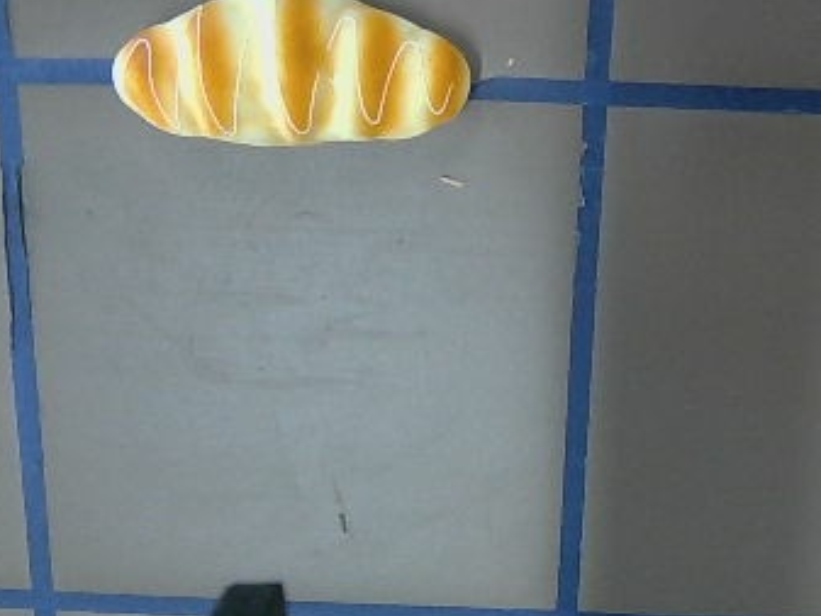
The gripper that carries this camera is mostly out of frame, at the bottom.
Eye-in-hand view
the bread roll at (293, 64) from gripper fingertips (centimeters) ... 31.5
